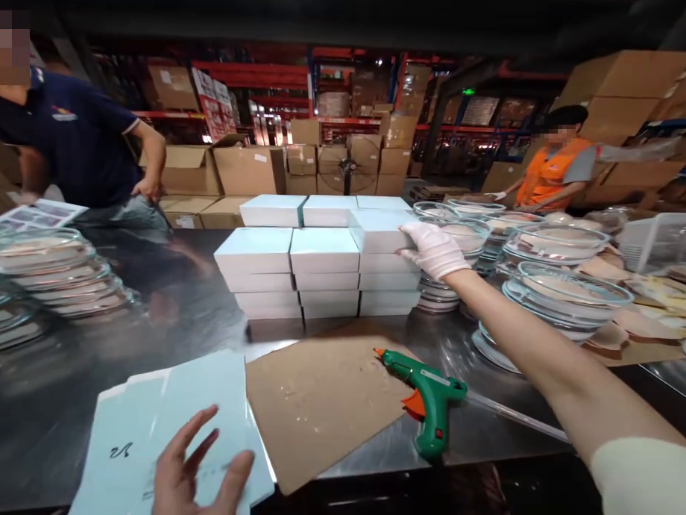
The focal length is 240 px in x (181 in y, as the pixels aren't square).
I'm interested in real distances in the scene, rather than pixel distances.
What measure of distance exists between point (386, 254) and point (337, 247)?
0.093 metres

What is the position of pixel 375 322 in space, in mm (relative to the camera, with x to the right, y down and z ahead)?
(80, 211, 572)

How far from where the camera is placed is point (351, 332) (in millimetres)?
538

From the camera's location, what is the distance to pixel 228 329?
0.545 metres

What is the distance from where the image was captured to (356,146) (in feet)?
7.816

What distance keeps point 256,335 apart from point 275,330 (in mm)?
48

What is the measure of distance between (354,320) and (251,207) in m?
0.418

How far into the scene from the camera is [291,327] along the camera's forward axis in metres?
0.582

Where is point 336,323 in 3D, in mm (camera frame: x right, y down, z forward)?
(-16, 212, 567)

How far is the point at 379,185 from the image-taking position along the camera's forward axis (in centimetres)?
255.5

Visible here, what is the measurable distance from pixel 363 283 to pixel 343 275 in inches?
2.13

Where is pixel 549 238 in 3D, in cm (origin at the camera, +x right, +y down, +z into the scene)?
(42.5, -5.3, 48.5)

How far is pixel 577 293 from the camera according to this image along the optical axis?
1.490ft

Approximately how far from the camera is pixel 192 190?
4.805 feet

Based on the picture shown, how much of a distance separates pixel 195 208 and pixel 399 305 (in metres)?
1.444

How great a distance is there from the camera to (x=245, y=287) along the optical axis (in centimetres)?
47.8

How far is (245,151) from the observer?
149.6cm
